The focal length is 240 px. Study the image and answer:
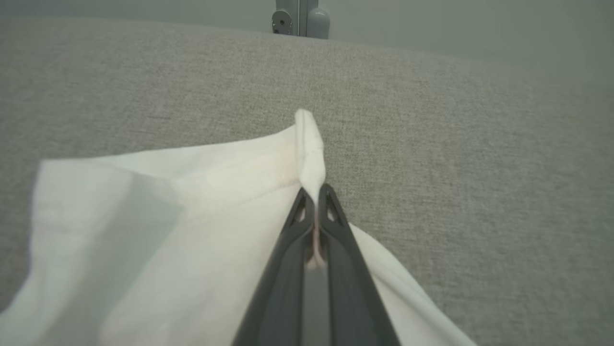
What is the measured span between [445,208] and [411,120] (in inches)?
1.66

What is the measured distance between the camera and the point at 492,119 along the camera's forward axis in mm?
111

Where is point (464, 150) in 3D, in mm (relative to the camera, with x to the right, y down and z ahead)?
(68, -9, 100)

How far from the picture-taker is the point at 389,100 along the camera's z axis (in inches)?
4.53

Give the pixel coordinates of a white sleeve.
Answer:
[191,202]

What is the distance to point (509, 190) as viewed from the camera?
3.65 inches

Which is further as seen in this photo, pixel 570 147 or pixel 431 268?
pixel 570 147

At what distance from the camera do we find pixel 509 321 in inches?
2.83

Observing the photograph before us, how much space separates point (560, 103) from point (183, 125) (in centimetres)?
19.2

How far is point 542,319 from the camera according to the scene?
73 millimetres

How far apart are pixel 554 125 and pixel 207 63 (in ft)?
0.581

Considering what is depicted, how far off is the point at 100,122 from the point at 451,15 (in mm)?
456

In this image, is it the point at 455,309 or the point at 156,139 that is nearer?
the point at 455,309

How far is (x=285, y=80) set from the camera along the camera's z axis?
0.118 m

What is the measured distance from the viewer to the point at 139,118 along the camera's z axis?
3.92 inches

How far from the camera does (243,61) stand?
12.2cm

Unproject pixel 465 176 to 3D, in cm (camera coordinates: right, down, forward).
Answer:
(6.5, 0.2, 9.4)
